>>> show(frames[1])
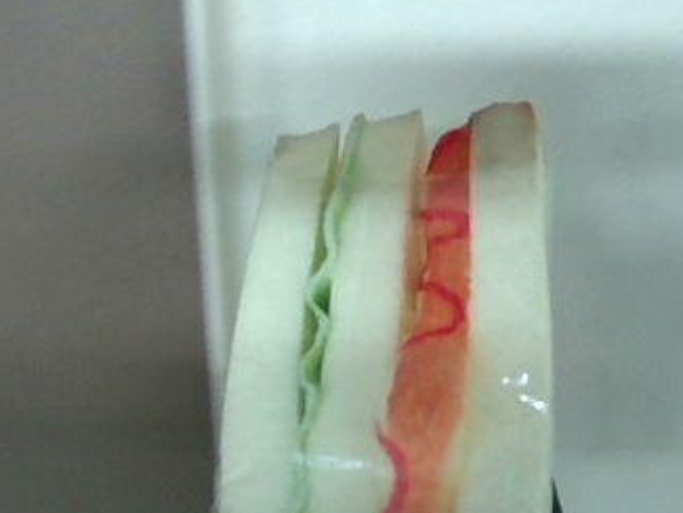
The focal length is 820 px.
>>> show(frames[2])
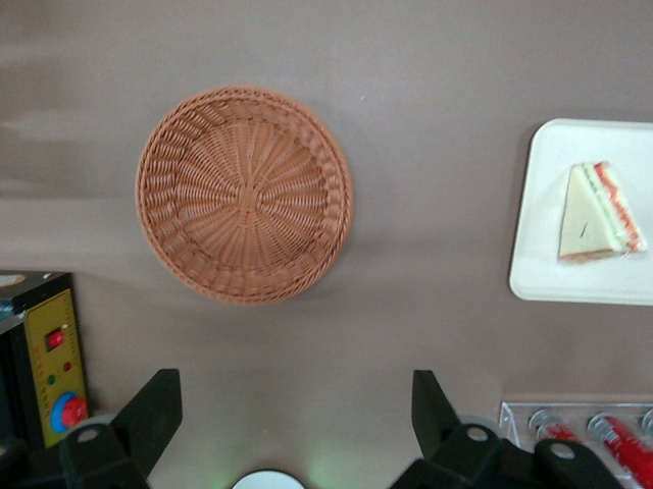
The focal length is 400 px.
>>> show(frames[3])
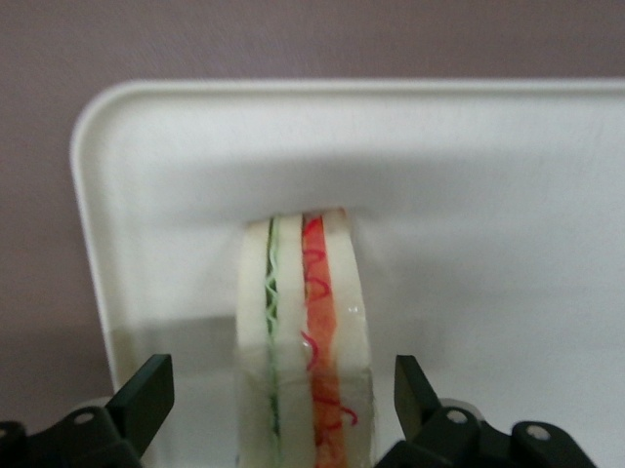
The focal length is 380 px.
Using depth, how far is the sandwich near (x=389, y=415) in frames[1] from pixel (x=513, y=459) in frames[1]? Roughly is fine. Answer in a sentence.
The distance separating the sandwich near (x=389, y=415) in frames[1] and pixel (x=513, y=459) in frames[1] is roughly 2 cm.
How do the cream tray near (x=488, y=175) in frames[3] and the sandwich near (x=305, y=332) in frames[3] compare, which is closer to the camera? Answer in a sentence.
Of the cream tray near (x=488, y=175) in frames[3] and the sandwich near (x=305, y=332) in frames[3], nearest the camera position is the sandwich.
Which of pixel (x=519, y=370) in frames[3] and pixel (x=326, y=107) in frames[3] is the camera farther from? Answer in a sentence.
Between pixel (x=519, y=370) in frames[3] and pixel (x=326, y=107) in frames[3], the object deeper in the scene is pixel (x=519, y=370) in frames[3].
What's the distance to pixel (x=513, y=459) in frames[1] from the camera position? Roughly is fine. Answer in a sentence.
The scene depth at pixel (x=513, y=459) in frames[1] is 11 cm.
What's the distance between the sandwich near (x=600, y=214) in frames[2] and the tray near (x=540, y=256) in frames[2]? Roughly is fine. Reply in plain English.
Straight-line distance, the sandwich near (x=600, y=214) in frames[2] to the tray near (x=540, y=256) in frames[2]: 11 cm.
